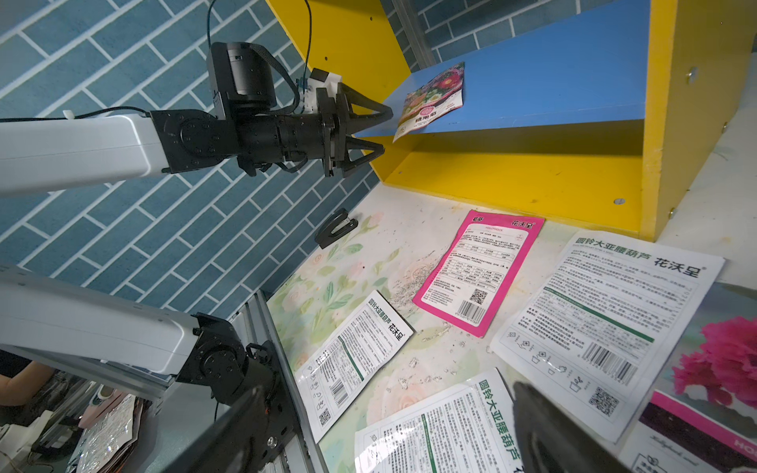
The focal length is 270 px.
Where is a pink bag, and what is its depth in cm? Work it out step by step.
Pixel: (479, 266)
Edge pixels: (447, 321), (503, 215)
Size in the image = sqrt((503 - 447)**2 + (321 - 215)**2) = 120 px
True size ~ 17.0 cm
Distance = focal length * true size / size in the image = 270 * 17.0 / 120 = 38.2 cm
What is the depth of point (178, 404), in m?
0.542
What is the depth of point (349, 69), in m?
0.531
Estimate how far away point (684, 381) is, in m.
0.197
